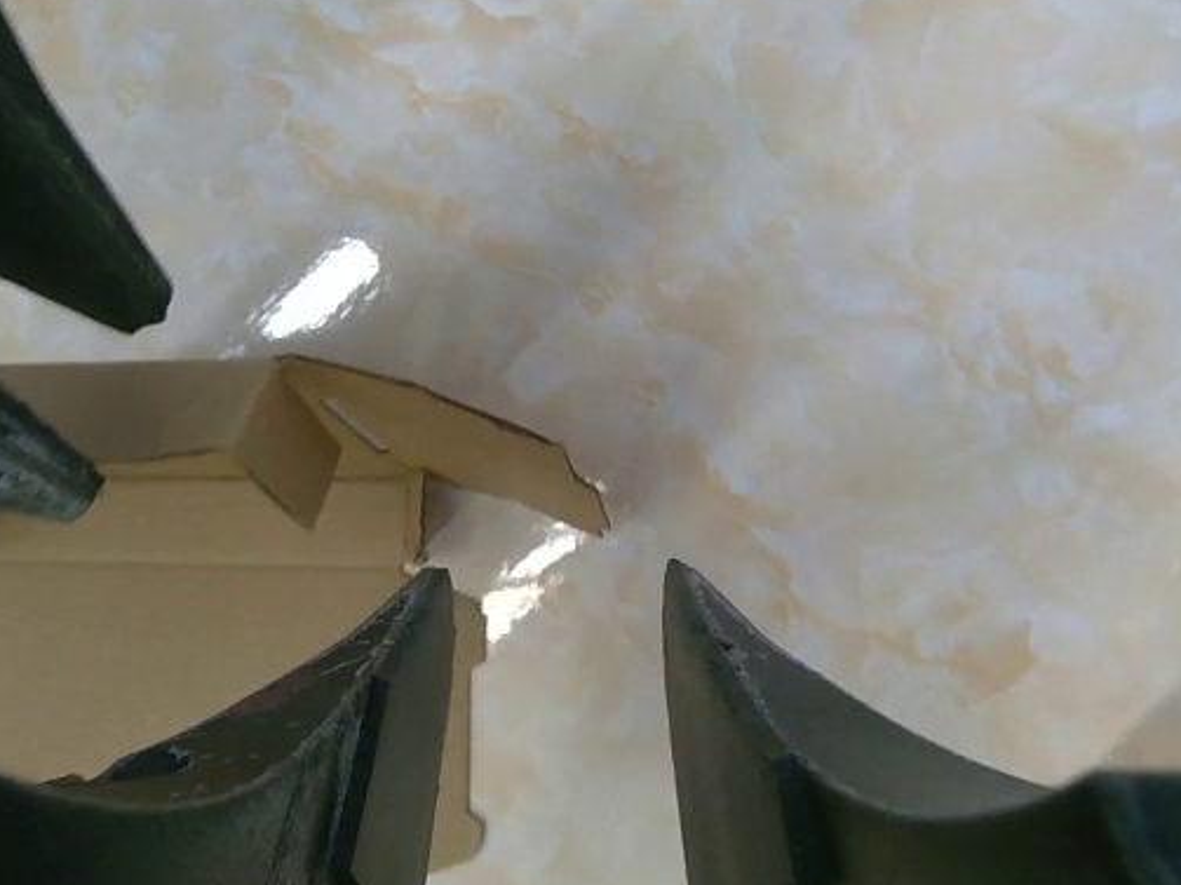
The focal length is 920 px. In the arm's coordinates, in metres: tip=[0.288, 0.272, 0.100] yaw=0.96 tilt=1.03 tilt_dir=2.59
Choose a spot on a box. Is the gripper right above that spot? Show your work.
Box: pixel (282, 477)
Spot straight below the gripper: (596, 594)
Offset right in the image ≈ -0.050 m
Offset up in the image ≈ 0.020 m
Image right, in the arm's axes = (cos(yaw), sin(yaw)) = (cos(0.96), sin(0.96)) = (0.574, 0.819)
Image up, in the arm's axes = (-sin(yaw), cos(yaw)) = (-0.819, 0.574)
Move = offset right × image right + offset up × image up = -0.050 × (0.574, 0.819) + 0.020 × (-0.819, 0.574) = (-0.045, -0.029) m
New position = tip + move = (0.288, 0.272) + (-0.045, -0.029) = (0.243, 0.243) m
Distance to move = √((-0.045)² + (-0.029)²) = 0.054 m
Lined up (within 0.02 m)? 0.054 ≥ 0.02, so no
